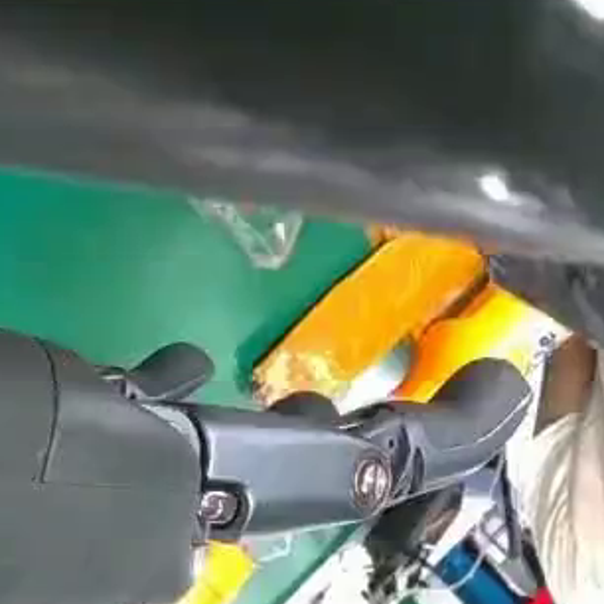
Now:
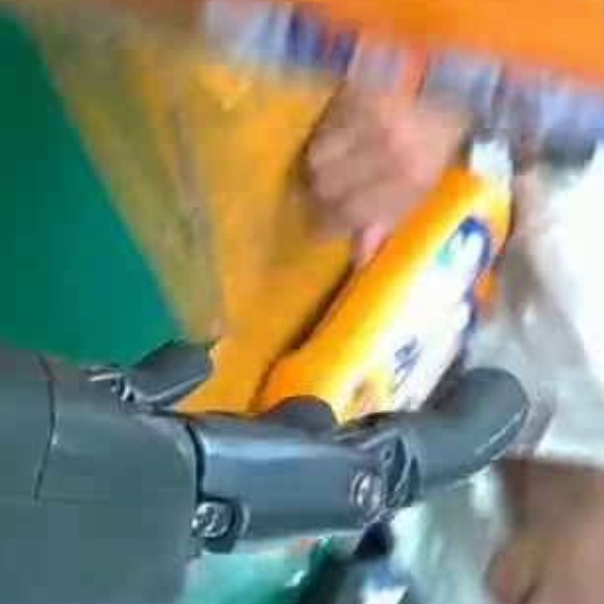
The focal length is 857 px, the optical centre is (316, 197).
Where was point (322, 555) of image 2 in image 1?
hidden
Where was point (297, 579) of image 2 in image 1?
hidden
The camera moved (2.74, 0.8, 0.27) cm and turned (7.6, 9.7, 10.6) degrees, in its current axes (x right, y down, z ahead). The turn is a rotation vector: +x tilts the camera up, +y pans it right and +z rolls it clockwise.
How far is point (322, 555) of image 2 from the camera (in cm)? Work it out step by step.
In image 1: hidden, so can't triangulate
Estimated depth: about 82.7 cm
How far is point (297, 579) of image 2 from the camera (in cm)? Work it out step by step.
In image 1: hidden, so can't triangulate
Estimated depth: about 78.6 cm
